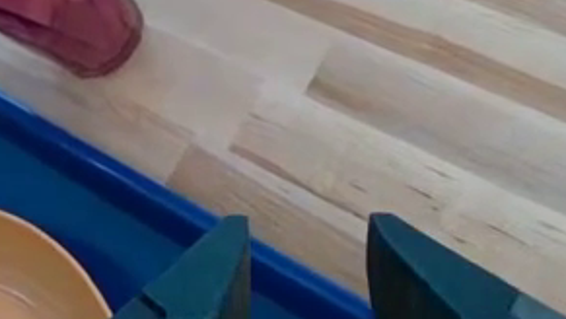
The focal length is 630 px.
Point 469,18 sits 347 mm from the camera.
Measured from the camera, point 537,51 is 334 mm away.
From where the picture was taken, point 242,139 is about 352 mm away.
